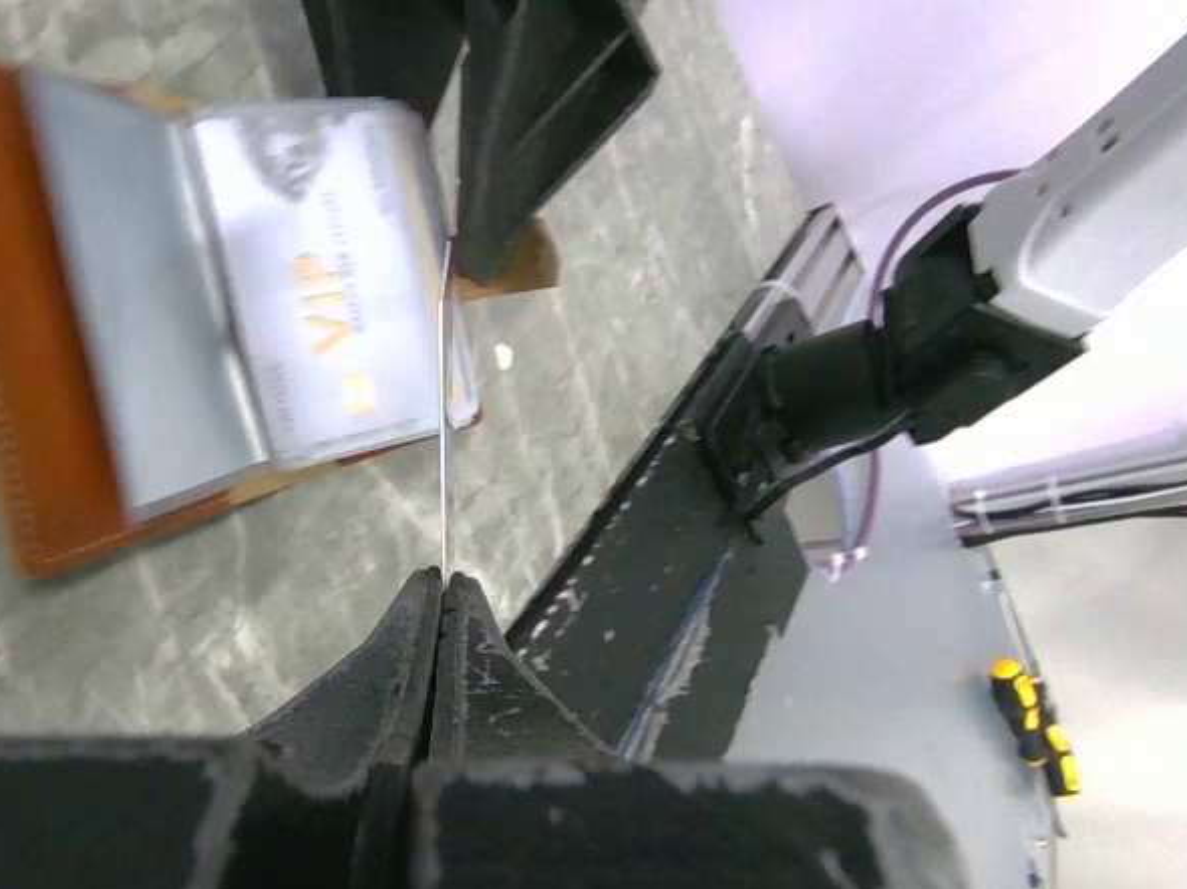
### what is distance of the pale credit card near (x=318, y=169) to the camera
23.5 centimetres

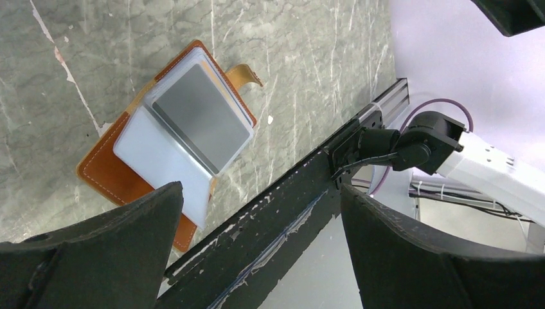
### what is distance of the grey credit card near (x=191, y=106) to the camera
23.1 centimetres

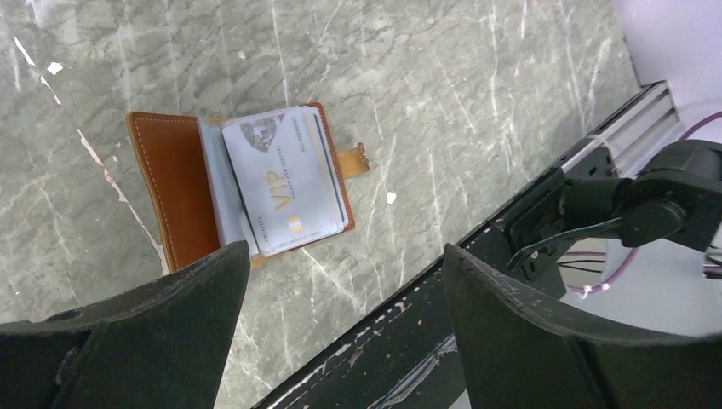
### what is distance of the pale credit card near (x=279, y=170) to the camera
25.4 centimetres

